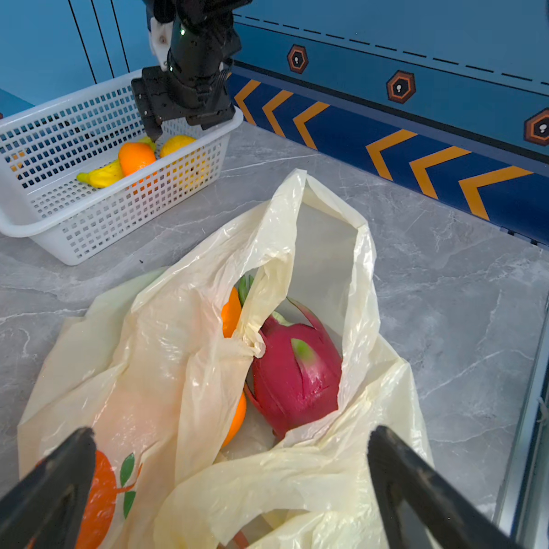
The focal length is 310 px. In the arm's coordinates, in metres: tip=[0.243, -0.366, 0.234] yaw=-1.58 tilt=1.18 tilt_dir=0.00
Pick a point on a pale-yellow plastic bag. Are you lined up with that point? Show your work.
Pale-yellow plastic bag: pixel (166, 341)
Going straight down, the gripper lands at: (232, 496)
Gap right in the image ≈ -0.042 m
Gap up in the image ≈ 0.073 m
Image right, in the arm's axes = (cos(yaw), sin(yaw)) = (cos(-1.58), sin(-1.58)) = (-0.009, -1.000)
Image up, in the arm's axes = (-sin(yaw), cos(yaw)) = (1.000, -0.009)
Move = gap right × image right + gap up × image up = -0.042 × (-0.009, -1.000) + 0.073 × (1.000, -0.009) = (0.073, 0.041) m
New position = tip + move = (0.243, -0.366) + (0.073, 0.041) = (0.316, -0.325) m
Distance to move = √(0.073² + 0.041²) = 0.084 m
Lined up (within 0.02 m)? 0.084 ≥ 0.02, so no
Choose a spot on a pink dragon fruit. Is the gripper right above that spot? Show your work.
Pink dragon fruit: pixel (299, 376)
Going straight down, the gripper lands at: (232, 496)
Gap right in the image ≈ 0.053 m
Gap up in the image ≈ 0.077 m
Image right, in the arm's axes = (cos(yaw), sin(yaw)) = (cos(-1.58), sin(-1.58)) = (-0.009, -1.000)
Image up, in the arm's axes = (-sin(yaw), cos(yaw)) = (1.000, -0.009)
Move = gap right × image right + gap up × image up = 0.053 × (-0.009, -1.000) + 0.077 × (1.000, -0.009) = (0.077, -0.054) m
New position = tip + move = (0.243, -0.366) + (0.077, -0.054) = (0.320, -0.420) m
Distance to move = √(0.077² + (-0.054)²) = 0.094 m
Lined up (within 0.02 m)? 0.094 ≥ 0.02, so no
